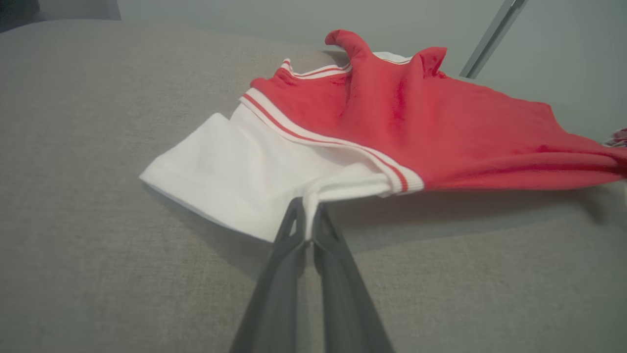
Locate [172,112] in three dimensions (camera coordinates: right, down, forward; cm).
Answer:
(-11.4, -6.1, 19.2)

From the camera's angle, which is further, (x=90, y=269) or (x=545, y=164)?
(x=545, y=164)

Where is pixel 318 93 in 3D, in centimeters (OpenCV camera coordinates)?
(0.5, -8.9, 22.7)

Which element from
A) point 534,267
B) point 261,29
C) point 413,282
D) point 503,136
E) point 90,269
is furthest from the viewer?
point 261,29

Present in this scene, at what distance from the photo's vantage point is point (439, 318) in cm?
14.0

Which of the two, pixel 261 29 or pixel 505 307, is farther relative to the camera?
pixel 261 29

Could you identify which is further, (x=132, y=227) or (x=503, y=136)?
(x=503, y=136)

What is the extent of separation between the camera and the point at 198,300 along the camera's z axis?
120 millimetres

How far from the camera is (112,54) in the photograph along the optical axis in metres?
0.234

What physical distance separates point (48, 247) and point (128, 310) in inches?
2.20

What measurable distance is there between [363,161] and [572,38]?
985 millimetres

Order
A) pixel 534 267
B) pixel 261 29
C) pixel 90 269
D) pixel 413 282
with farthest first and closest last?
1. pixel 261 29
2. pixel 534 267
3. pixel 413 282
4. pixel 90 269

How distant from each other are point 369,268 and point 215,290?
89 millimetres

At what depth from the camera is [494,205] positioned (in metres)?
0.202

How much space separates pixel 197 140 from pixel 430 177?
0.158 m

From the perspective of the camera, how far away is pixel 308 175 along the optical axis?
153 mm

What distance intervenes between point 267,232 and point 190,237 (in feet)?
0.149

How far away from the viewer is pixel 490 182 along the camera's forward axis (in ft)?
0.586

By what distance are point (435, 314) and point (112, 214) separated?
7.76 inches

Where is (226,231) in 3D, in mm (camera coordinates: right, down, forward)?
(-51, 26, 142)

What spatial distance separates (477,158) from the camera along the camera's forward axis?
0.188 meters

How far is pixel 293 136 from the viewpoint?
0.580 feet

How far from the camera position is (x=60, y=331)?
10.0 centimetres
